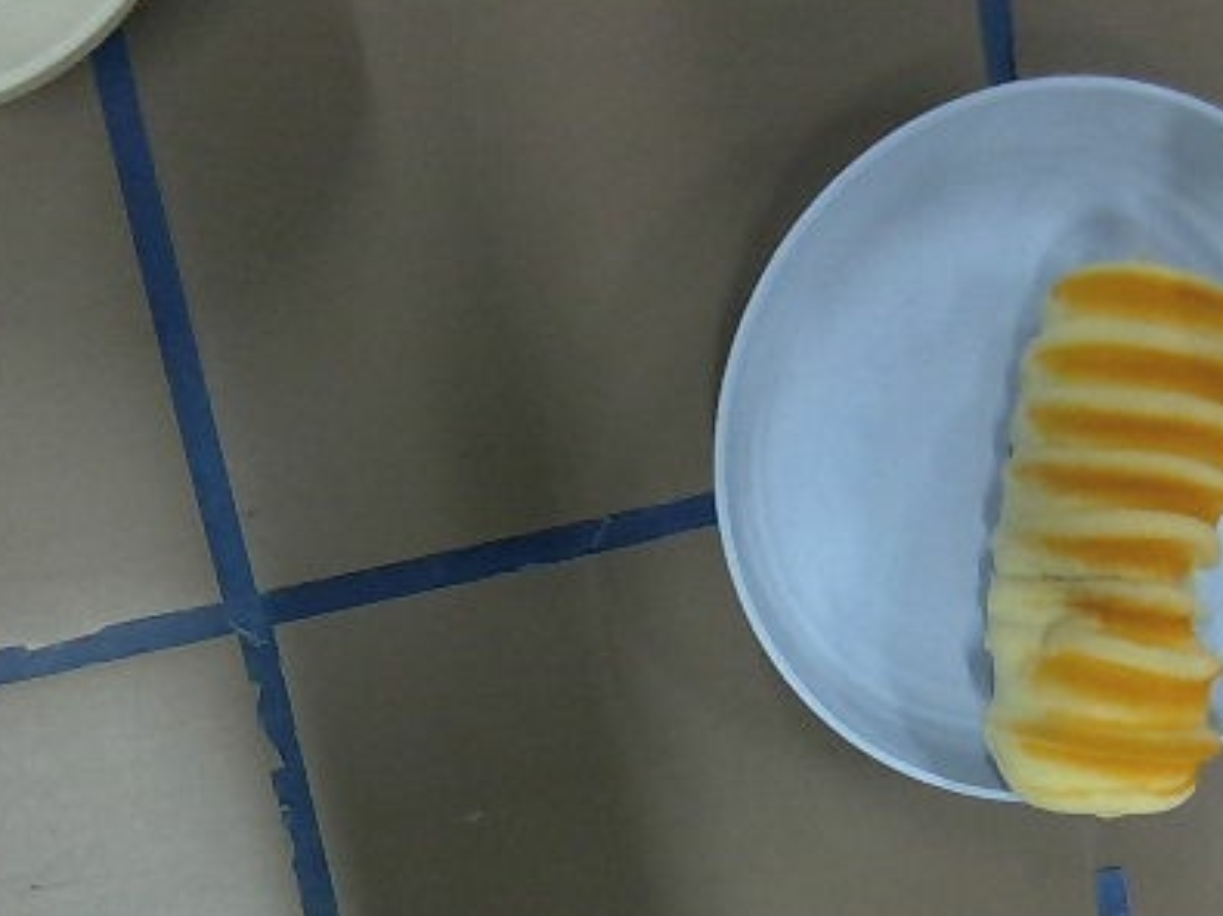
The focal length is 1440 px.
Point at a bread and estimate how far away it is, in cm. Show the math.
Position in the image: (1128, 425)
Edges: (1089, 810), (1143, 265)
Span in pixels = √((1143 - 1089)² + (810 - 265)²) = 548 px
Actual span ≈ 14.9 cm
Distance from the camera = focal length · actual span / span in pixels = 1440 · 14.9 / 548 = 39.2 cm
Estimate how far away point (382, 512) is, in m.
0.41
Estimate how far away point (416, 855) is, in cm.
42.8
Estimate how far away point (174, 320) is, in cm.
39.9
